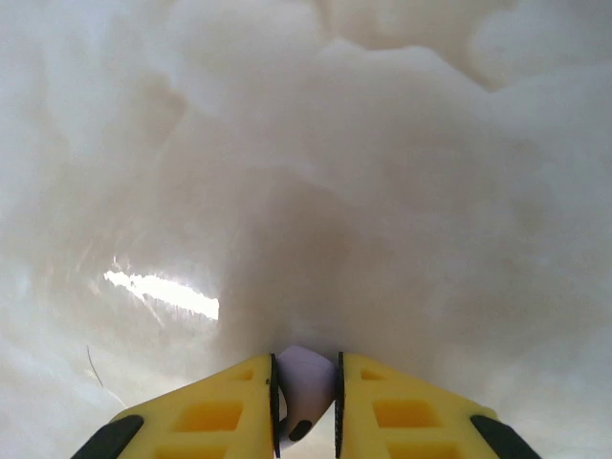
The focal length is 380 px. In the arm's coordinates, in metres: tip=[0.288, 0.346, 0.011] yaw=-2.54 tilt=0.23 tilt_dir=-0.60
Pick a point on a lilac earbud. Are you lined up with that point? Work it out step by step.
Lilac earbud: at (305, 387)
Going straight down, the gripper lands at: (308, 375)
Gap right in the picture ~ 0.000 m
Gap up in the picture ~ 0.000 m
Picture right, in the arm's axes = (cos(yaw), sin(yaw)) = (cos(-2.54), sin(-2.54)) = (-0.824, -0.566)
Picture up, in the arm's axes = (-sin(yaw), cos(yaw)) = (0.566, -0.824)
Move = gap right * picture right + gap up * picture up = 0.000 * (-0.824, -0.566) + 0.000 * (0.566, -0.824) = (0.000, 0.000) m
Target = tip + move = (0.288, 0.346) + (0.000, 0.000) = (0.288, 0.346) m
Distance to move = sqrt(0.000**2 + 0.000**2) = 0.000 m
Lined up (within 0.02 m)? 0.000 < 0.02, so yes
